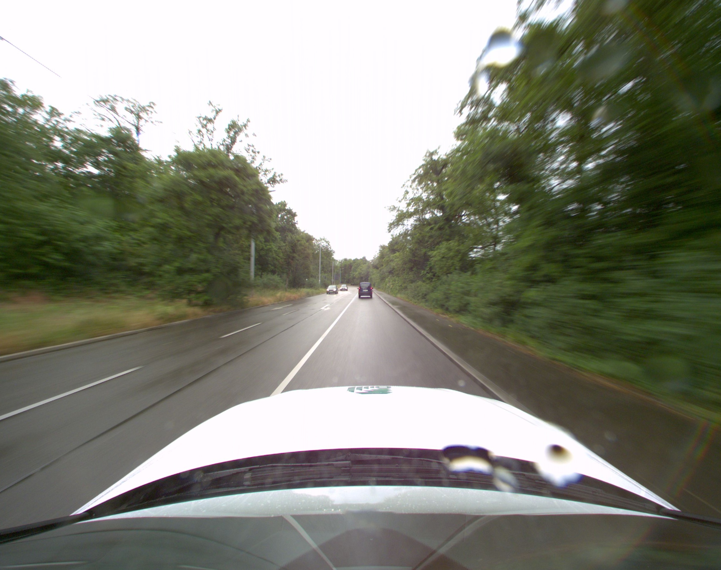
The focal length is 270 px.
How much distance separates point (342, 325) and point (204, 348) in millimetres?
4675

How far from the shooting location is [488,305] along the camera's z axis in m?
9.24

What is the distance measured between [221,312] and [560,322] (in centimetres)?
1439

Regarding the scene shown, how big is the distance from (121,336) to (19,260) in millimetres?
9364

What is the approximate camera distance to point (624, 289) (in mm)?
4498

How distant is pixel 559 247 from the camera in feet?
19.8

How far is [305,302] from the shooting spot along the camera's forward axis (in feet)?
77.7

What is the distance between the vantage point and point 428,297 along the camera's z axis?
53.0ft

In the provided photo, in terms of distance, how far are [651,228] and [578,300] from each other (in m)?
1.61

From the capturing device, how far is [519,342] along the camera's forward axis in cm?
651

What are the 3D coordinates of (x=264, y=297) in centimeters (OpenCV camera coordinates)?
(-860, 118, 2309)

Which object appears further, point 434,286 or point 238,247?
point 238,247

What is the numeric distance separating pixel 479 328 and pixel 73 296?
62.9ft

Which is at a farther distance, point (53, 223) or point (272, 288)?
point (272, 288)

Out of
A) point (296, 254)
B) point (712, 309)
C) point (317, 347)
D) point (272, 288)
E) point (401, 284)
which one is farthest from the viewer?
point (401, 284)

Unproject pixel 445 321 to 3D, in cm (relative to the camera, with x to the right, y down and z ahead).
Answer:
(313, 146, 1062)

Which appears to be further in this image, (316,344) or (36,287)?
(36,287)

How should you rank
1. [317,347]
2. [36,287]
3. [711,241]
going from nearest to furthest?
[711,241] → [317,347] → [36,287]

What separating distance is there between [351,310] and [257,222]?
273 inches

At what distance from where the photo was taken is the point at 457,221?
19.3m

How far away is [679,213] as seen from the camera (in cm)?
465

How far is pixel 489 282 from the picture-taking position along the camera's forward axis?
30.7 feet

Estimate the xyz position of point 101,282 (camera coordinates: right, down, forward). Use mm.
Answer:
(-15171, -26, 15524)
